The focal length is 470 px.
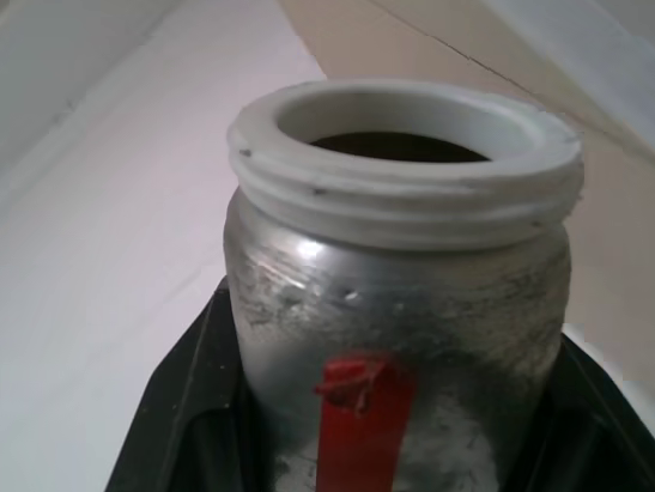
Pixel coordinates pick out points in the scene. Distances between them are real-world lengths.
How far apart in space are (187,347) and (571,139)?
0.059m

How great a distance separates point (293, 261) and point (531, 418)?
0.040 m

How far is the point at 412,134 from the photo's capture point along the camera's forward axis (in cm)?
6.8

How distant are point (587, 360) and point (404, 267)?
0.038 m

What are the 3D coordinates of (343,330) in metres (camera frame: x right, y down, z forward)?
(0.002, 0.010, 0.055)

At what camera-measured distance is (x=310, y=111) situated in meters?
0.065

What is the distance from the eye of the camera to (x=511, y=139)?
63mm

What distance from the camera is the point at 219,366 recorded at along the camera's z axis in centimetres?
6.4

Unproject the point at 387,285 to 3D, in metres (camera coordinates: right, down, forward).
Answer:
(0.007, 0.004, 0.053)

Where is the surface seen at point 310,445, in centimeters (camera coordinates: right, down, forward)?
(-0.2, 2.6, 6.0)

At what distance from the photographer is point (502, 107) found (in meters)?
0.063

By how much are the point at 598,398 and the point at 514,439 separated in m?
0.013

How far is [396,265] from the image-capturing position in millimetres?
53

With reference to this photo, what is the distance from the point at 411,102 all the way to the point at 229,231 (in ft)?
0.101

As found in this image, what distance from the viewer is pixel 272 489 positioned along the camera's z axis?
68 millimetres

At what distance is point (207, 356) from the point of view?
0.065 m

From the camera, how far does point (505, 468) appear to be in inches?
2.62

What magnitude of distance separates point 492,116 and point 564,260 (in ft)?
0.069
